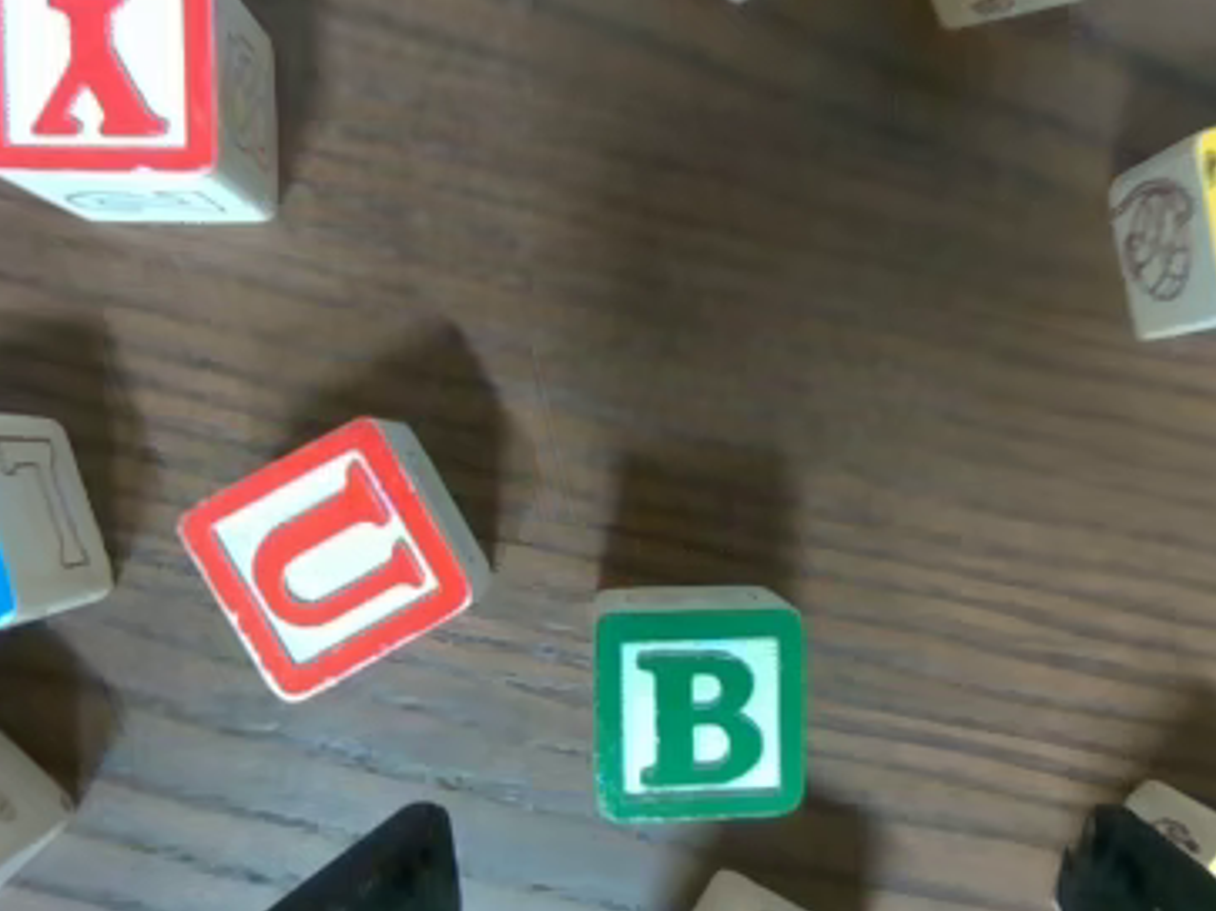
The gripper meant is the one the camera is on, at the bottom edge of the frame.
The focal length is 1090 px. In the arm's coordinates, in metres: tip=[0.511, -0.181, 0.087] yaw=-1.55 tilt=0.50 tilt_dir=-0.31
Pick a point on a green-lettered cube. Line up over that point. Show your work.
Green-lettered cube: pixel (698, 648)
Spot straight below the gripper: (674, 724)
Error right in the image: about 0.003 m
Error up in the image: about 0.011 m
Image right, in the arm's axes = (cos(yaw), sin(yaw)) = (cos(-1.55), sin(-1.55)) = (0.021, -1.000)
Image up, in the arm's axes = (-sin(yaw), cos(yaw)) = (1.000, 0.021)
Move = error right * image right + error up * image up = 0.003 * (0.021, -1.000) + 0.011 * (1.000, 0.021) = (0.011, -0.003) m
Target = tip + move = (0.511, -0.181) + (0.011, -0.003) = (0.522, -0.184) m
Length of the move = sqrt(0.011^2 + (-0.003)^2) = 0.011 m
Lined up before the move (within 0.02 m)? 0.011 < 0.02, so yes
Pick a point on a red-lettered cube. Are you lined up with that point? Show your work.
Red-lettered cube: pixel (333, 547)
Spot straight below the gripper: (674, 724)
Error right in the image: about -0.046 m
Error up in the image: about 0.025 m
Image right, in the arm's axes = (cos(yaw), sin(yaw)) = (cos(-1.55), sin(-1.55)) = (0.021, -1.000)
Image up, in the arm's axes = (-sin(yaw), cos(yaw)) = (1.000, 0.021)
Move = error right * image right + error up * image up = -0.046 * (0.021, -1.000) + 0.025 * (1.000, 0.021) = (0.024, 0.047) m
Target = tip + move = (0.511, -0.181) + (0.024, 0.047) = (0.535, -0.134) m
Length of the move = sqrt(0.024^2 + 0.047^2) = 0.053 m
Lined up (within 0.02 m)? 0.053 >= 0.02, so no
